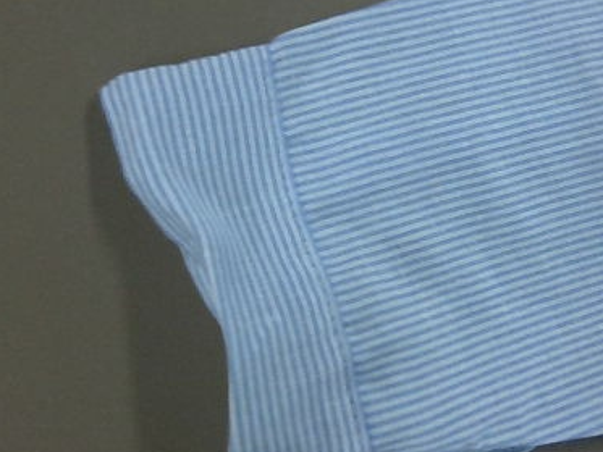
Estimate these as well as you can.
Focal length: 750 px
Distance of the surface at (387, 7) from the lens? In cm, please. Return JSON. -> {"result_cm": 20.3}
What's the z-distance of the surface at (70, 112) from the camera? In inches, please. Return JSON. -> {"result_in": 7.5}
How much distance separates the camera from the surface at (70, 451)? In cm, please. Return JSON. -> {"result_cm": 19.0}
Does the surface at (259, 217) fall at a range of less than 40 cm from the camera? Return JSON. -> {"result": true}
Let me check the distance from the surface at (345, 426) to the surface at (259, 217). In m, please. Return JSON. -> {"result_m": 0.056}
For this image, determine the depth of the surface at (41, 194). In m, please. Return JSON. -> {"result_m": 0.190}
